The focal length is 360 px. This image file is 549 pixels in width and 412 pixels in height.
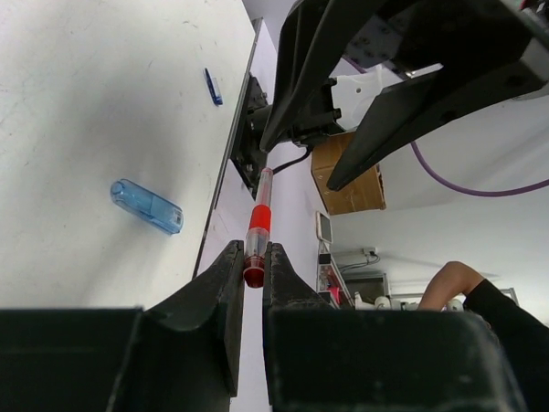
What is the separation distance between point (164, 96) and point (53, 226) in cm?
19.2

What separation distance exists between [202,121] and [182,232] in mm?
151

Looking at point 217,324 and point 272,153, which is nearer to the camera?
point 217,324

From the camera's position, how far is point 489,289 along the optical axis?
0.969 m

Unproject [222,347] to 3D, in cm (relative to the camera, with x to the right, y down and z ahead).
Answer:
(-1.0, 2.9, 7.2)

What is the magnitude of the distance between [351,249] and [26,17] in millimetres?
2655

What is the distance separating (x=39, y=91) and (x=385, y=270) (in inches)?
116.72

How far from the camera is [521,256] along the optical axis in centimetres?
257.7

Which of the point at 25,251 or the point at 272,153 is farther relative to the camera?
the point at 272,153

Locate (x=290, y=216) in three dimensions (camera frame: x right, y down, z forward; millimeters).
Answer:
(34, 23, 744)

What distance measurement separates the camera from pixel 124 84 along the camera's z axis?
1.036ft

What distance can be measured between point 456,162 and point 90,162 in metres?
1.063

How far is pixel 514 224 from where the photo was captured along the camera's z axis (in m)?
2.328

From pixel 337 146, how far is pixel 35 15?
79.8 cm

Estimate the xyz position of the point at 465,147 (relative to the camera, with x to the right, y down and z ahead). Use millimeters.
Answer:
(548, -168, 1033)

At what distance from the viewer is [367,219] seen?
246.0 centimetres

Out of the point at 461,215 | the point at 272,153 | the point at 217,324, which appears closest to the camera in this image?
the point at 217,324

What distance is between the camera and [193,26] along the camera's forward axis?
1.479 ft

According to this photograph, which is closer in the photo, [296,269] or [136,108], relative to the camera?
[136,108]

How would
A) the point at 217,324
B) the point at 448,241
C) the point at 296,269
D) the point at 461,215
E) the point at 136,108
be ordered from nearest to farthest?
the point at 217,324
the point at 136,108
the point at 296,269
the point at 461,215
the point at 448,241

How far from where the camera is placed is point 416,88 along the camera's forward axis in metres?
0.189

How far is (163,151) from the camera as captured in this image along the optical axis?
358 mm

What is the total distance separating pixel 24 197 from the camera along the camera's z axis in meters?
0.216
